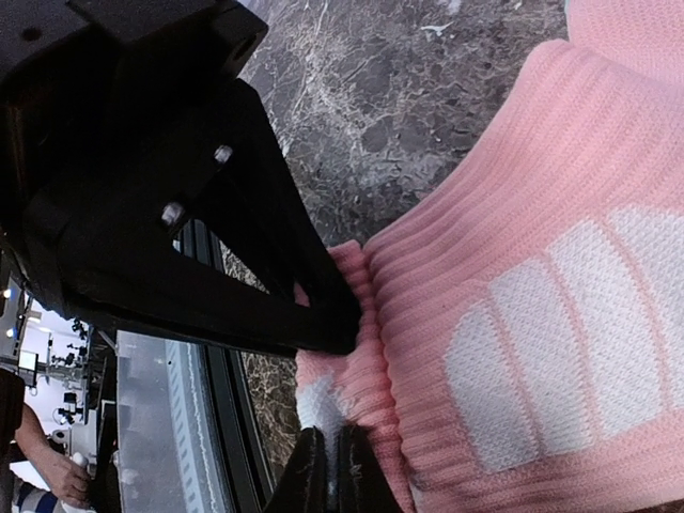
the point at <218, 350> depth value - 21 cm.
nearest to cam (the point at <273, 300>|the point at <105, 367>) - The point at <273, 300>.
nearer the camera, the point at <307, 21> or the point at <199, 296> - The point at <199, 296>.
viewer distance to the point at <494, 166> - 8 cm.
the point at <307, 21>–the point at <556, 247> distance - 25 cm.
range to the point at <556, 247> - 6 cm.
